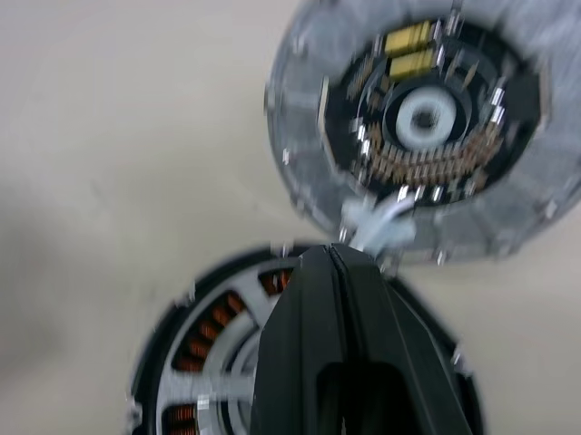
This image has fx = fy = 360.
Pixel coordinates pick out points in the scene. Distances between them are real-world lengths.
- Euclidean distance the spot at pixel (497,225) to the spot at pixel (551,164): 21 millimeters
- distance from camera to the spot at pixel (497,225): 104 millimeters
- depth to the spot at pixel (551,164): 95 millimeters
